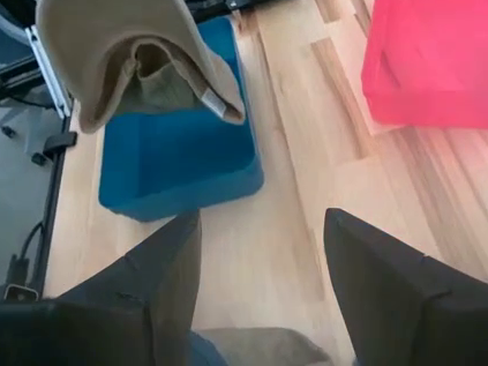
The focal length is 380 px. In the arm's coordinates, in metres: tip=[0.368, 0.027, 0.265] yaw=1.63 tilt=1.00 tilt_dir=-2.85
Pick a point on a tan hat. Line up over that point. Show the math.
Tan hat: at (135, 64)
Spot straight below the gripper: (348, 352)
Error right in the picture ≈ -0.158 m
Error up in the picture ≈ 0.255 m
Picture right, in the arm's axes = (cos(yaw), sin(yaw)) = (cos(1.63), sin(1.63)) = (-0.059, 0.998)
Picture up, in the arm's axes = (-sin(yaw), cos(yaw)) = (-0.998, -0.059)
Move = error right * picture right + error up * picture up = -0.158 * (-0.059, 0.998) + 0.255 * (-0.998, -0.059) = (-0.245, -0.173) m
Goal = tip + move = (0.368, 0.027) + (-0.245, -0.173) = (0.123, -0.146) m
Distance to move = sqrt((-0.245)^2 + (-0.173)^2) = 0.300 m
Already lined up (within 0.02 m)? 0.300 >= 0.02, so no
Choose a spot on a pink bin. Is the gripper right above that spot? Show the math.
Pink bin: at (479, 59)
Spot straight below the gripper: (348, 352)
Error right in the picture ≈ 0.199 m
Error up in the picture ≈ 0.293 m
Picture right, in the arm's axes = (cos(yaw), sin(yaw)) = (cos(1.63), sin(1.63)) = (-0.059, 0.998)
Picture up, in the arm's axes = (-sin(yaw), cos(yaw)) = (-0.998, -0.059)
Move = error right * picture right + error up * picture up = 0.199 * (-0.059, 0.998) + 0.293 * (-0.998, -0.059) = (-0.304, 0.181) m
Goal = tip + move = (0.368, 0.027) + (-0.304, 0.181) = (0.064, 0.208) m
Distance to move = sqrt((-0.304)^2 + 0.181^2) = 0.354 m
Lined up (within 0.02 m)? 0.354 >= 0.02, so no
